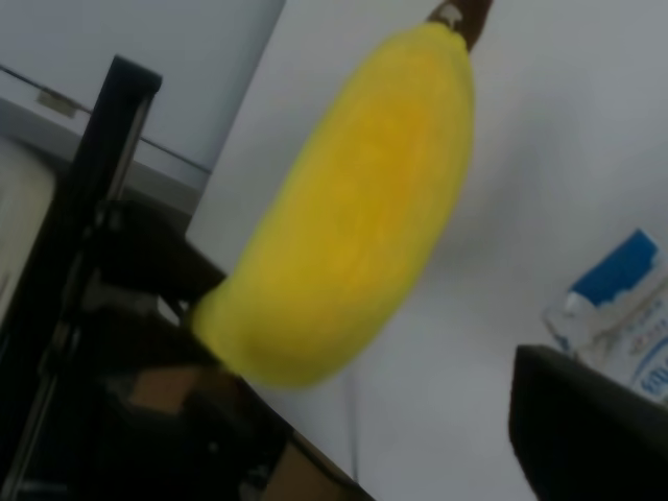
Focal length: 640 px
The distance of the surface at column 526, row 37 from the surface at column 430, row 443 is about 0.332 m.
The surface at column 91, row 77 is at a depth of 0.985 m.
Relative to the camera, the surface at column 526, row 37 sits at a depth of 0.526 m.
Of the surface at column 347, row 26 and the surface at column 284, row 49, the lower depth value goes to the surface at column 347, row 26.
The estimated depth of the surface at column 544, row 219 from the camera is 0.456 m.
Between the surface at column 445, row 467 and the surface at column 544, row 219, the distance is 0.188 m.
As the crow flies, the surface at column 284, row 49 to the surface at column 347, row 26 is 0.146 m.
The camera is separated from the surface at column 445, row 467 by 0.452 m.
